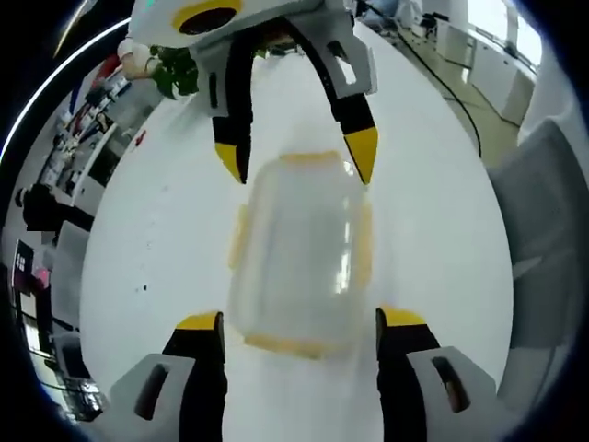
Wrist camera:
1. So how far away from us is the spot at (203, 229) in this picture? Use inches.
11 inches
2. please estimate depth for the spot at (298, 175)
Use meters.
0.27 meters
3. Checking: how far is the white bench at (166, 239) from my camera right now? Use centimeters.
29 centimeters
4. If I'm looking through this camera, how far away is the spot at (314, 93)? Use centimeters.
36 centimeters
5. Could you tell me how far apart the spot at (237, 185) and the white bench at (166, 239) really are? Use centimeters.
17 centimeters
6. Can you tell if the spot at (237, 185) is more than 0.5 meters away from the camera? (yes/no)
no
